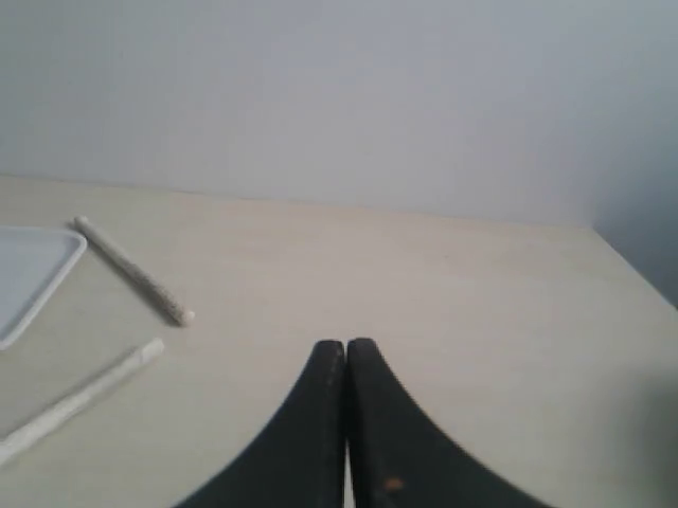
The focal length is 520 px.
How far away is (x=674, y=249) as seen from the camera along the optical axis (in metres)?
0.782

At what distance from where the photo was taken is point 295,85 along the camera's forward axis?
640mm

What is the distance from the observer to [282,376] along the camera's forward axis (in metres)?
0.418

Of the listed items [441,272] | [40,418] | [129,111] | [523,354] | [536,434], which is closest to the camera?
[40,418]

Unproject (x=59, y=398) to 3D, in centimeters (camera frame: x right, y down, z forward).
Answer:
(-19.6, 11.7, 37.2)

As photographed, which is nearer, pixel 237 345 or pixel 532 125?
pixel 237 345

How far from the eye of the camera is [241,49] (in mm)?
618

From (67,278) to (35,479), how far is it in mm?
225

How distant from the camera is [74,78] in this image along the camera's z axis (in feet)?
2.067

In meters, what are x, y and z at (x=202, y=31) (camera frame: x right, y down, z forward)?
(-0.155, -0.233, 0.607)

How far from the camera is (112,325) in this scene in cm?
44.7

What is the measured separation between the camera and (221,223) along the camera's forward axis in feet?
2.087

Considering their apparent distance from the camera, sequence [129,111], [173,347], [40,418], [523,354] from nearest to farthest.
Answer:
1. [40,418]
2. [173,347]
3. [523,354]
4. [129,111]

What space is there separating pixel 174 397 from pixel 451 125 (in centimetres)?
47.0

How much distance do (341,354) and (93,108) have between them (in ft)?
2.113

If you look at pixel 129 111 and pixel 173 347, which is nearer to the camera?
pixel 173 347

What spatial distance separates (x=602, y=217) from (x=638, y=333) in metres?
0.256

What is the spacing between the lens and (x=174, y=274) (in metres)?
0.526

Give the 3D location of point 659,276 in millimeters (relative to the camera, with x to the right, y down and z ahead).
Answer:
(491, 66, 805)

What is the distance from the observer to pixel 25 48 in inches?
24.05

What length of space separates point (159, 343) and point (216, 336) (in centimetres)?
4.7

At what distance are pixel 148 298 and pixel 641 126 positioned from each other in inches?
24.92

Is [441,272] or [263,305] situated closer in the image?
[263,305]
